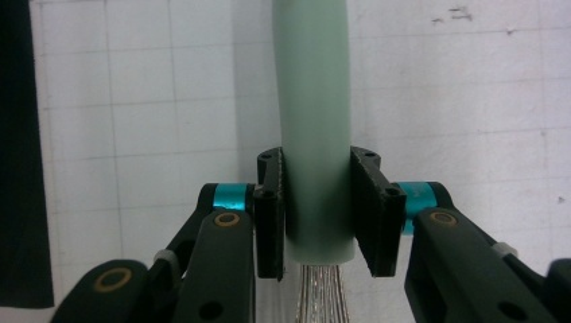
> Estimate depth: the handle at column 313, row 101. No need to be exact.
8cm
> What distance is the spot at column 504, row 207 from the camera at? No need to be exact.
12cm
> Distance from camera: which is greater, the spot at column 284, row 108 or the spot at column 132, row 69?
the spot at column 132, row 69
> What's the straight distance from the spot at column 73, row 194 over to the spot at column 533, row 121? No need to be exact.
18cm
> How far into the scene is the spot at column 143, row 175, counting from the camera? No need to be exact.
11cm
> How far from the camera would you say the spot at column 73, row 194 is? No need to be exact.
11cm
> What's the range from the camera to the spot at column 472, row 92? No need to be exact.
11cm
> Looking at this photo, what's the depth of the spot at column 533, row 121? No need to be exact.
12cm
